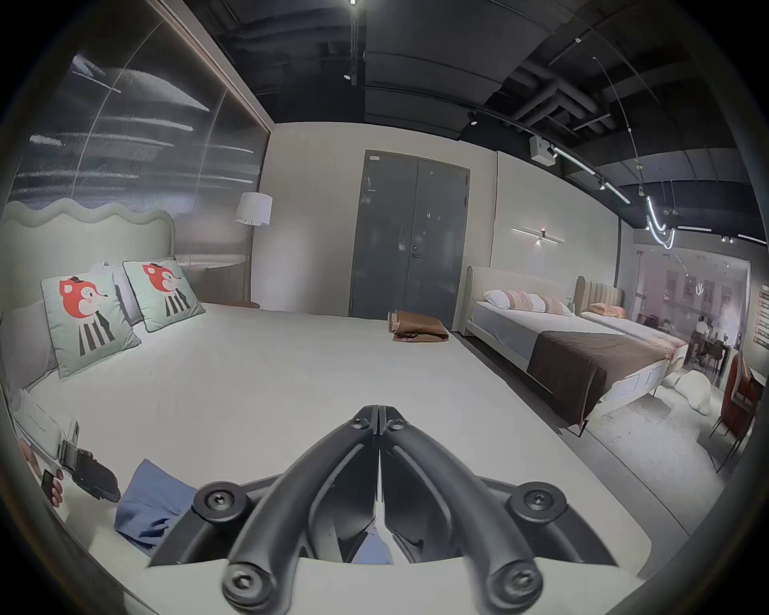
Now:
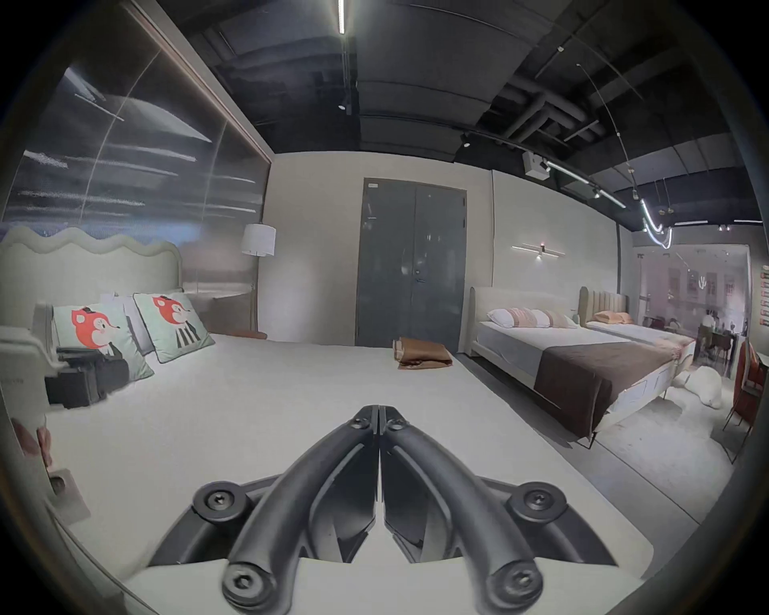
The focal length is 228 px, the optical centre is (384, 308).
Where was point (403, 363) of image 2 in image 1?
[398, 335]
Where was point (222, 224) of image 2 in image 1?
[217, 193]
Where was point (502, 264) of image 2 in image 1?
[501, 245]
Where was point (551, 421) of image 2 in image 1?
[543, 405]
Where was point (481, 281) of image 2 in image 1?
[479, 261]
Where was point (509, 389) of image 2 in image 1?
[502, 371]
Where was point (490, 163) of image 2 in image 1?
[496, 144]
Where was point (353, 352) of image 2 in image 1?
[347, 323]
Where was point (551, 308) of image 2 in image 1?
[548, 294]
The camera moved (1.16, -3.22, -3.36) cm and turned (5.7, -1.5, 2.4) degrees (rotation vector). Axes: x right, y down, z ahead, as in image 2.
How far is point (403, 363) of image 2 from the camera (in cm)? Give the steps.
Match in image 1: (398, 335)
Lens distortion: small
With the camera's turn undone = (398, 335) rotated by (-5.7, 1.5, -2.4) degrees = (406, 358)
Parallax in y = 358 - 363 = -5 px, too small to triangulate
Depth by eye ~ 107.3 cm
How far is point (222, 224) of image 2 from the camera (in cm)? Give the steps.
Match in image 1: (217, 193)
Lens distortion: too large to triangulate
Depth by eye ~ 185.3 cm
